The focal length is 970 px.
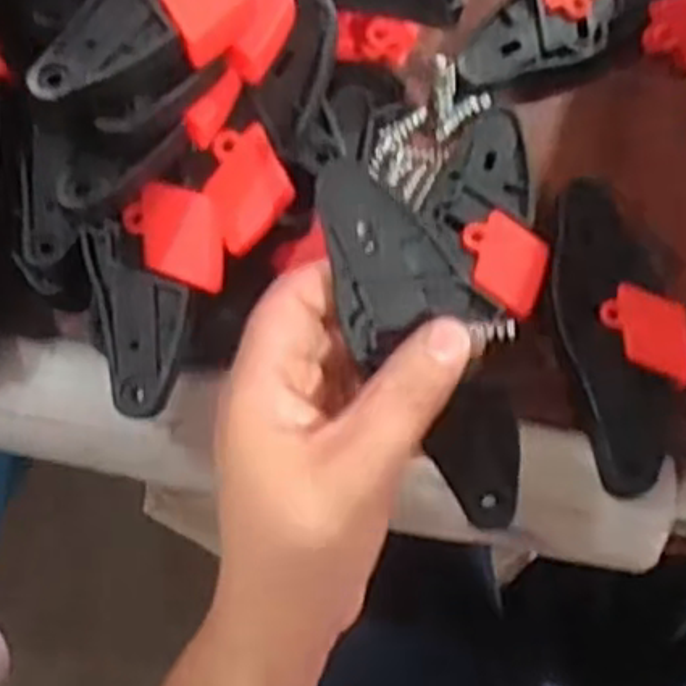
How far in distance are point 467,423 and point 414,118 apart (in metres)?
0.157

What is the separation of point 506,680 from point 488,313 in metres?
0.268

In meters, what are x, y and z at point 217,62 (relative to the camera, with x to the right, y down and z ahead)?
(-0.043, -0.093, 0.336)

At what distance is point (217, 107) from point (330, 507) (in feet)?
0.462

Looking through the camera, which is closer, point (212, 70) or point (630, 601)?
point (212, 70)

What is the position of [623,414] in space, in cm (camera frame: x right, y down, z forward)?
(10.3, 2.8, 37.5)

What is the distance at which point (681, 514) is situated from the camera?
377mm

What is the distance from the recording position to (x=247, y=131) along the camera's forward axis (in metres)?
0.355

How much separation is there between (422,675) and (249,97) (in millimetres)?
356

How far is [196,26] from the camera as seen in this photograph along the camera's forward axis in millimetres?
317

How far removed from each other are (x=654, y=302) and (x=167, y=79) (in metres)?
0.204

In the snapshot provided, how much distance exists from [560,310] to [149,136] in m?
0.169

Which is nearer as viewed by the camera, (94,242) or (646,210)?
(94,242)

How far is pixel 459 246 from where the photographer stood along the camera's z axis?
40.2 cm

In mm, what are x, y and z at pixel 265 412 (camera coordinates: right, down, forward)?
(-25, 23, 309)

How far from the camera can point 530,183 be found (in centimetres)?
41.1

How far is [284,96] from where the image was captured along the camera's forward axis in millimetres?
356

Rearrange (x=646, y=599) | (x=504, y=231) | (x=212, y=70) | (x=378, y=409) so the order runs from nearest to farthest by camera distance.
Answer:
(x=378, y=409) → (x=212, y=70) → (x=504, y=231) → (x=646, y=599)

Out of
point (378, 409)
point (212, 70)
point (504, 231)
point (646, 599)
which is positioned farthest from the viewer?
point (646, 599)

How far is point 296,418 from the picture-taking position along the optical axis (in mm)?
310

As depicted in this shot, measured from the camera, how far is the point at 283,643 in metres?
0.299

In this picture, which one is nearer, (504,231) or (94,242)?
(94,242)

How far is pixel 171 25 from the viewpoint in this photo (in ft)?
1.046
